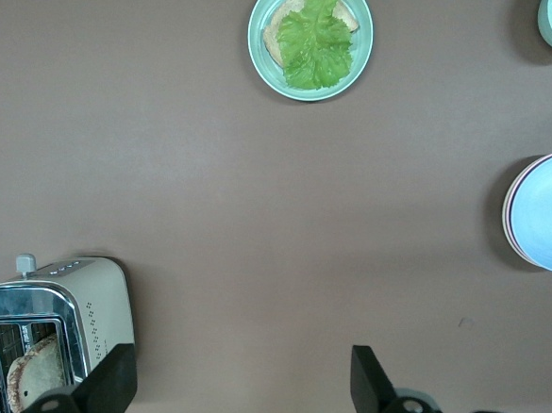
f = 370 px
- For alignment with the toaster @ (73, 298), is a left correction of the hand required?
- Yes.
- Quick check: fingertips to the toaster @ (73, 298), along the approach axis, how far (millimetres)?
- Around 338 mm.
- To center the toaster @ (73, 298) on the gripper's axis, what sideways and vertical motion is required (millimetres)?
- 260 mm left, 64 mm down.
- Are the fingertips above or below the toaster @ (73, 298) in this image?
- Below.
